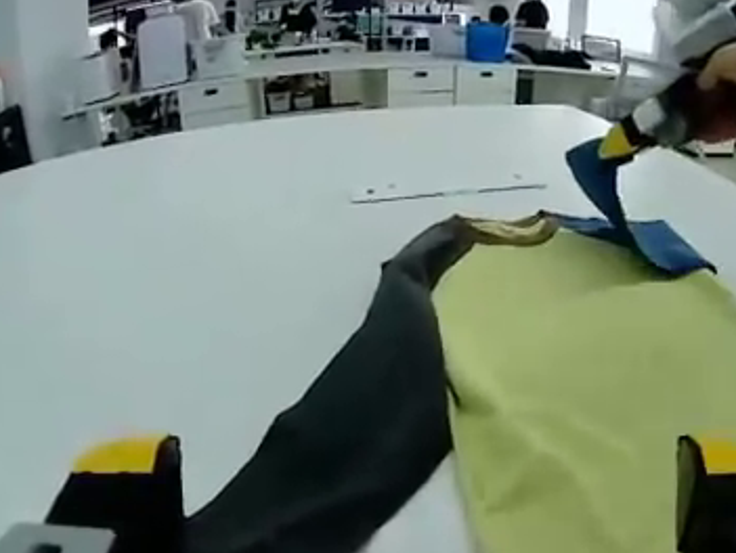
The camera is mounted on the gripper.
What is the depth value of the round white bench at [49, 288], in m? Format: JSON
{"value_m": 0.484}
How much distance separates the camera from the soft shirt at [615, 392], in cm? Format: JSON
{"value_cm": 27.8}
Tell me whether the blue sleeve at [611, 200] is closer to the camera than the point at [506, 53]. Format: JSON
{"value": true}
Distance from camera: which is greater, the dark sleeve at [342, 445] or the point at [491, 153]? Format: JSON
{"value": "point at [491, 153]"}
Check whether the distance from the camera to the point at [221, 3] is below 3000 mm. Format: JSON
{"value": false}
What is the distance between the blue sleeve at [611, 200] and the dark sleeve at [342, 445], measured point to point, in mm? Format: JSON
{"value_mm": 331}
